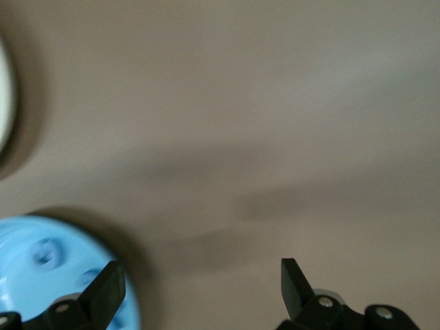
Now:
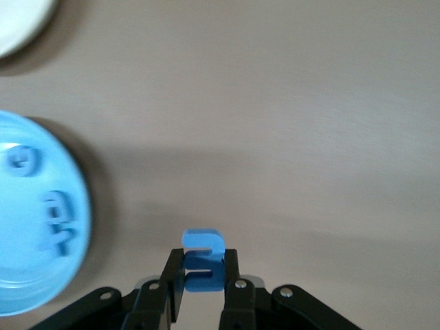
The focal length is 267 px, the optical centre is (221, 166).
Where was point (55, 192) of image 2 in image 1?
[88, 272]
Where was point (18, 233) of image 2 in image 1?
hidden
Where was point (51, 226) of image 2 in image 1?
hidden
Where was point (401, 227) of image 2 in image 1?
out of view
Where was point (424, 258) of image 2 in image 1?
out of view
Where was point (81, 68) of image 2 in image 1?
[65, 143]
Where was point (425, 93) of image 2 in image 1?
out of view
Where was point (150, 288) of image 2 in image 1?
on the gripper
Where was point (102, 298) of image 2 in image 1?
on the gripper
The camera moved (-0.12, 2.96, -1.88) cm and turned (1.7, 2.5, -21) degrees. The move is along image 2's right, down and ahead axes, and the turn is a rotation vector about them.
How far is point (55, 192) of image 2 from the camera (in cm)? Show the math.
Same point in image 1: (88, 272)
Lens distortion: small
With the camera's turn undone = (88, 272) rotated by (-1.7, -2.5, 21) degrees = (40, 225)
Parallax in y = 225 - 192 = 33 px
Pixels from centre = 225 - 166 = 59 px
Depth = (focal length * move down - pixels from centre * move ahead) / parallax = (267 * 2.96 - 59 * (-1.88)) / 33 = (790.32 - (-110.92)) / 33 = 901.24 / 33 = 27.3 cm
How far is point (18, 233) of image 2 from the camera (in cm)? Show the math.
Same point in image 1: hidden, so can't triangulate
Depth ≈ 27.3 cm
